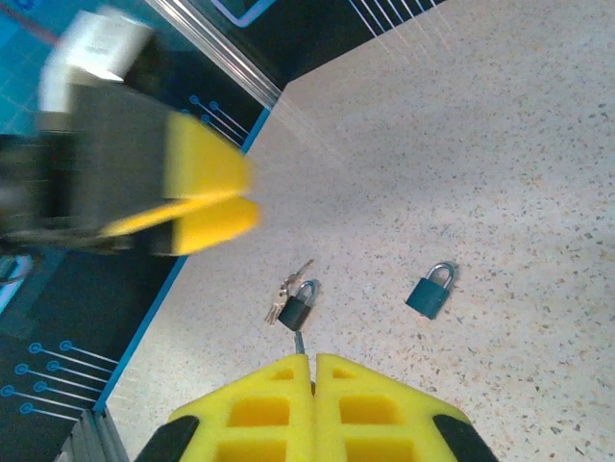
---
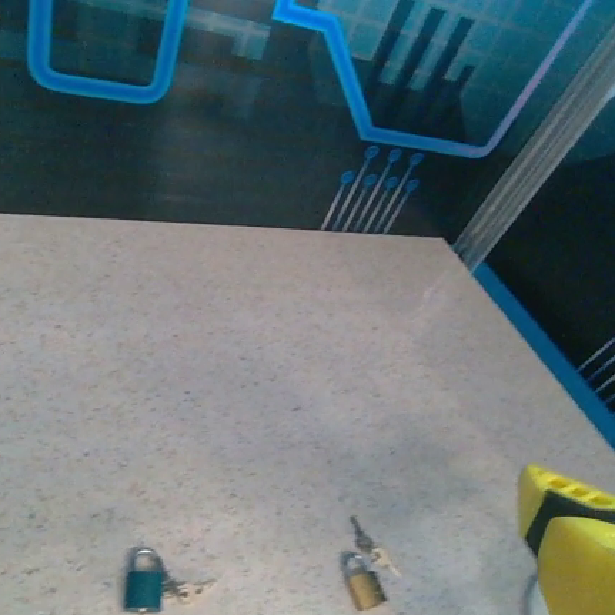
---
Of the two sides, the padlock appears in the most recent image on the left.
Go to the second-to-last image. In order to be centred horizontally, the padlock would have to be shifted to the left.
